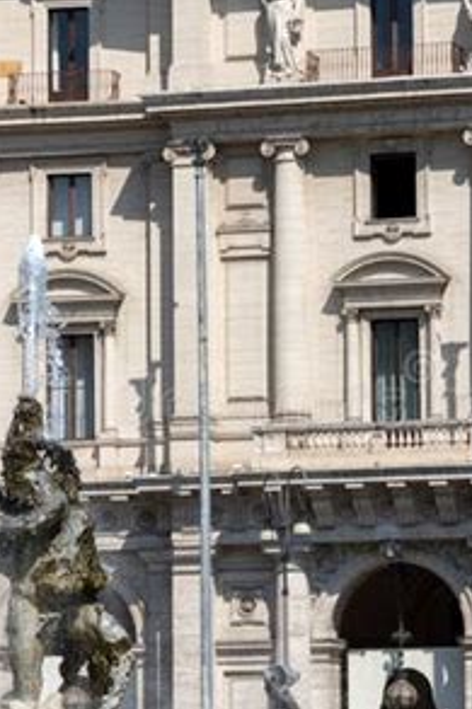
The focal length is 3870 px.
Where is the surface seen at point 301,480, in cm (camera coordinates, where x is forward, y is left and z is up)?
(7516, -127, -244)

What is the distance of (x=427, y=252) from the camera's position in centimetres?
7689

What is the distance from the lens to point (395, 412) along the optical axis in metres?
76.6

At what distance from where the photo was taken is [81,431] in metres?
79.0

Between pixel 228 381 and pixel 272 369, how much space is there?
1.04 meters

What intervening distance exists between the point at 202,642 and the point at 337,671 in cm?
281

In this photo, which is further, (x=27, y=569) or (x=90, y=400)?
(x=90, y=400)

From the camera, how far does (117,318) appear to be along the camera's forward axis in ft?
261

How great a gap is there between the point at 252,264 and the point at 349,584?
22.5 feet

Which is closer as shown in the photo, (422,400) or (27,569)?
(27,569)

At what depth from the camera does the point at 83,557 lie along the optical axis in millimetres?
36281

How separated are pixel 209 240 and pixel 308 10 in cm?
506

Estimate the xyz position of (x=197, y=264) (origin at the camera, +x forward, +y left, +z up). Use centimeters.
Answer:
(7687, 77, 178)

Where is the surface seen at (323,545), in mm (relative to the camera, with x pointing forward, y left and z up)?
(75701, -1705, -3742)

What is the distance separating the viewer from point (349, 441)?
7577 cm

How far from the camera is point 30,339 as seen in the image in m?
78.0

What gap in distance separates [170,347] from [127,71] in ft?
19.7

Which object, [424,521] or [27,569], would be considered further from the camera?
[424,521]

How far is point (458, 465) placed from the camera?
7446 centimetres

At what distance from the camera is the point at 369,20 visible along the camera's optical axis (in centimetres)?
7758

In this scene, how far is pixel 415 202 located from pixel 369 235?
47.0 inches
